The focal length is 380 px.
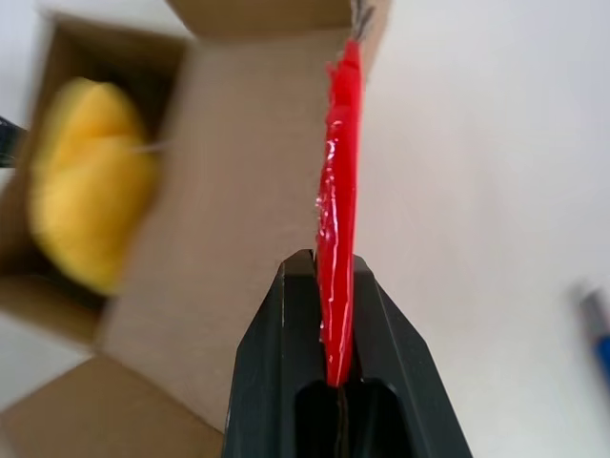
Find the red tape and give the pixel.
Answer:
[337, 172]

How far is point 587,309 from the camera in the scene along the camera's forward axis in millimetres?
154

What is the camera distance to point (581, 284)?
0.513ft

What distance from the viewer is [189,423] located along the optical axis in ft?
0.450

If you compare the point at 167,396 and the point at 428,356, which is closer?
the point at 428,356

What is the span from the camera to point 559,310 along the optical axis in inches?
6.17

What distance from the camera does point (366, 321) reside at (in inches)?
2.52

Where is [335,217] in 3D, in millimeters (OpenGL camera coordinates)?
(6, 2, -64)

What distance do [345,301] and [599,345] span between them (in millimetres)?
148

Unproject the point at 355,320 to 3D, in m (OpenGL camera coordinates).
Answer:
(0.010, -0.016, -0.064)

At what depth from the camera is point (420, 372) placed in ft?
0.192

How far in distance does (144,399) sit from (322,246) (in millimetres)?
123

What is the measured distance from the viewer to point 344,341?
0.196 feet

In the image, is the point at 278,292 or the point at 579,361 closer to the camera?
the point at 278,292

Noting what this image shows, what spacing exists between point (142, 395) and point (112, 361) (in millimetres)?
28

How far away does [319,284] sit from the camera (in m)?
0.066

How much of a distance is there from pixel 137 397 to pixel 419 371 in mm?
130
